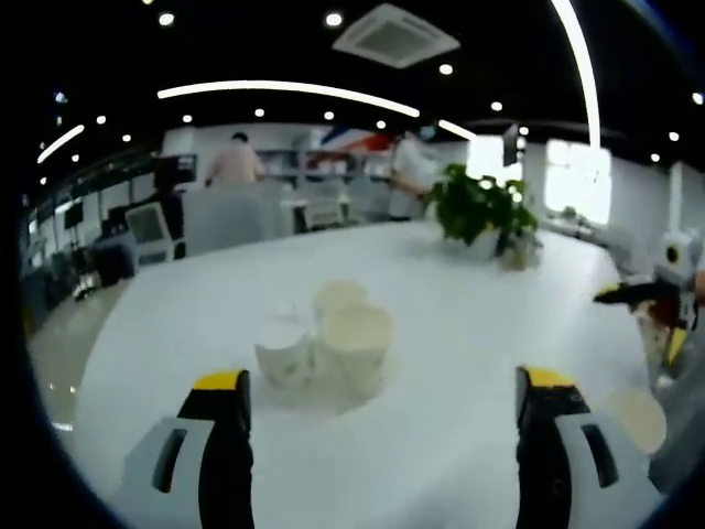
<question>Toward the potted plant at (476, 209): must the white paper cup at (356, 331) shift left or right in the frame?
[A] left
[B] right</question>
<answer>[B] right</answer>
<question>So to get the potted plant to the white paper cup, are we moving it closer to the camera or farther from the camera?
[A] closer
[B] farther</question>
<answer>[A] closer</answer>
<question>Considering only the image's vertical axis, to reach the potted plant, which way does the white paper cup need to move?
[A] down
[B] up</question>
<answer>[B] up</answer>
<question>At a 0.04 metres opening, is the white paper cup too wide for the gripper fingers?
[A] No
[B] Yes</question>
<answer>[B] Yes</answer>
